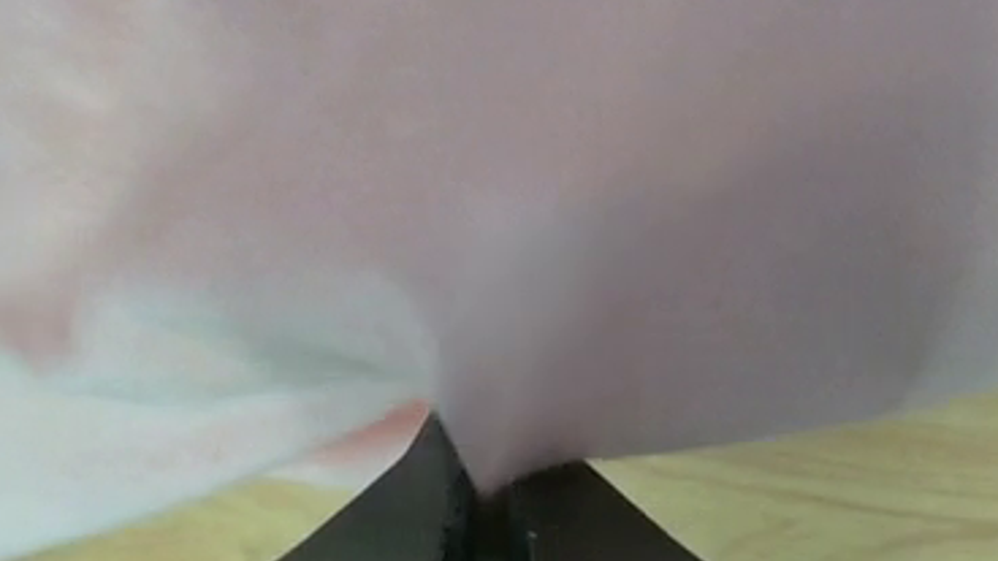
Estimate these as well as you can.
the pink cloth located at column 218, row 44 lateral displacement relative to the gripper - left 4.8 cm
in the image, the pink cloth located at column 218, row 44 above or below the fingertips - above
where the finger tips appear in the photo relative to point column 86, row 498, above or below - above
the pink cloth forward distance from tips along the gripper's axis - 6.4 cm
